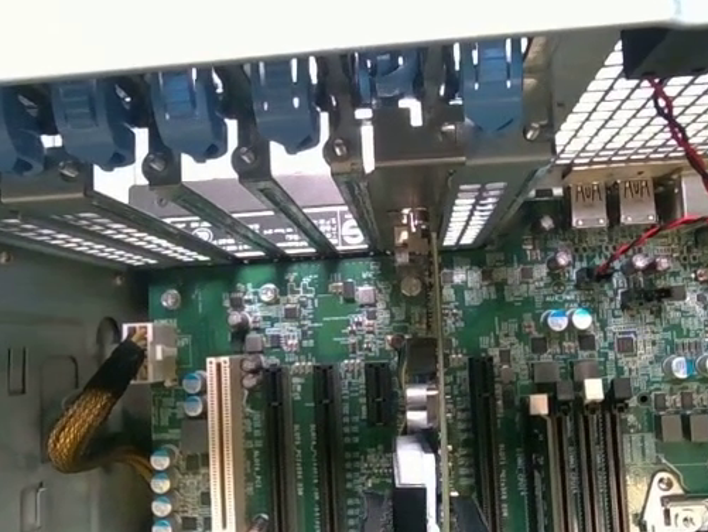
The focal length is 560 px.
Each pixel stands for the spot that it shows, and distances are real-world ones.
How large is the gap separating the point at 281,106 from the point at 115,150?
37 millimetres

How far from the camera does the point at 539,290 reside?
0.721 ft

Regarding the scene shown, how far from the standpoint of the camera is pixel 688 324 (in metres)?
0.211

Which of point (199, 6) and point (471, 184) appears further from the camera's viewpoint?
point (471, 184)

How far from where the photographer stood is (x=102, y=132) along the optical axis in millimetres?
115

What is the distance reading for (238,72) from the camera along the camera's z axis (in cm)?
11.5

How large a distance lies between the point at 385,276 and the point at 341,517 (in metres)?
0.098

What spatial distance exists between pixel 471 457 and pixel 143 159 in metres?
0.161

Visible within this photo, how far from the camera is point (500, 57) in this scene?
104mm

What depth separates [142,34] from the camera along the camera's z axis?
83 mm

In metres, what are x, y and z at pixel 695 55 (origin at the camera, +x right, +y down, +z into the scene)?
(0.056, -0.035, 0.091)

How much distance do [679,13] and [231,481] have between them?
0.661 feet

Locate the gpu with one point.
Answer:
(433, 321)

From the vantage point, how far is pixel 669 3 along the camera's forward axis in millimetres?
76

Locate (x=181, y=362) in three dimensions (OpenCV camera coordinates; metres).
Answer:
(-0.071, 0.040, 0.230)

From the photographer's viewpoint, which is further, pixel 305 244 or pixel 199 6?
pixel 305 244

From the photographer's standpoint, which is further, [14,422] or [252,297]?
[252,297]

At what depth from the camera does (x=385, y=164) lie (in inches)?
4.79
